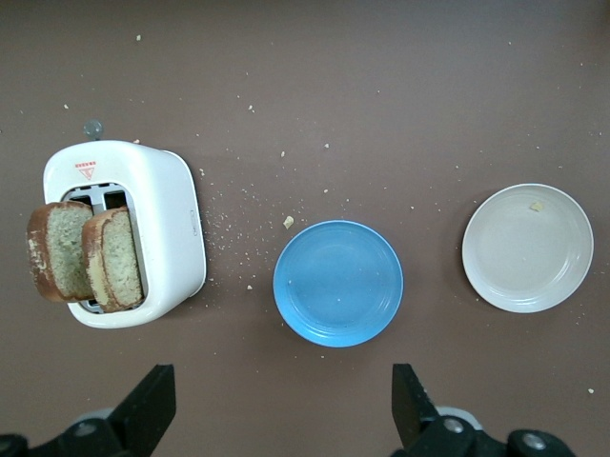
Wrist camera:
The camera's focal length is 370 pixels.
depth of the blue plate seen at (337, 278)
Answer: around 58.0 centimeters
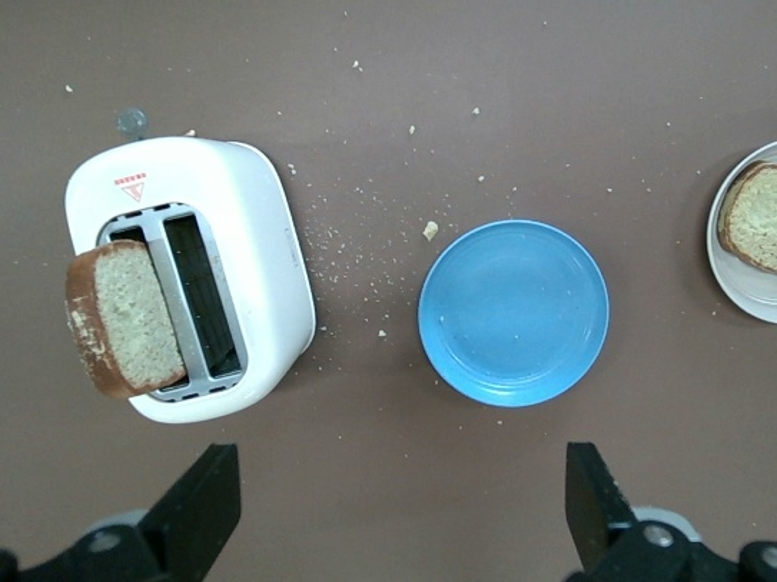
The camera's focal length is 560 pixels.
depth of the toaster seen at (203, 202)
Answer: around 41.0 centimeters
